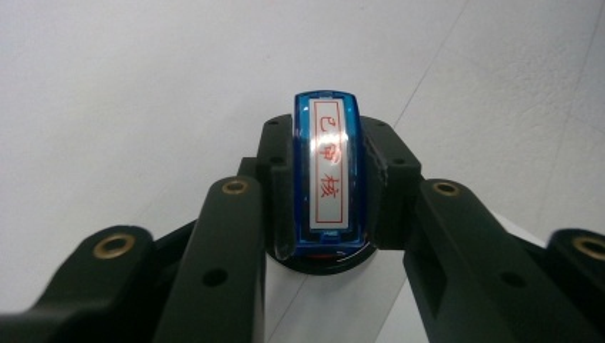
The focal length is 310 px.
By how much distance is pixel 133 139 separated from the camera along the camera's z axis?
155mm

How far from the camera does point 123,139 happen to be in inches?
6.07

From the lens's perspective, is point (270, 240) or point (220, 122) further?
point (220, 122)

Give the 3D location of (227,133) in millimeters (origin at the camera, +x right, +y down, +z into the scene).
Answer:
(-38, -20, 162)

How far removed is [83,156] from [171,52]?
0.247ft

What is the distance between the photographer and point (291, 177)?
0.086 m

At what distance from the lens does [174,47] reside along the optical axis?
180mm

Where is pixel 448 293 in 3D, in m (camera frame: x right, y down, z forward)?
(0.030, 0.025, 0.062)

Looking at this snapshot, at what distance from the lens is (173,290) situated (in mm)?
51

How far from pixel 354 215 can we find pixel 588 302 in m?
0.056

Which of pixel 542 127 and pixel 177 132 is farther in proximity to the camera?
pixel 542 127

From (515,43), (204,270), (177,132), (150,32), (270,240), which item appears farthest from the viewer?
(515,43)

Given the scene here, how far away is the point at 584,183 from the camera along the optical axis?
0.579 ft

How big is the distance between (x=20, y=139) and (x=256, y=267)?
161mm

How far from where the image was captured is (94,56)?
171 mm

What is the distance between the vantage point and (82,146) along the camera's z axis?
0.150m

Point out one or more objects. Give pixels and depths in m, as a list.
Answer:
- translucent blue plastic stamp [327,175]: 0.098 m

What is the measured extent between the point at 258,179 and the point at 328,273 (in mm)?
66
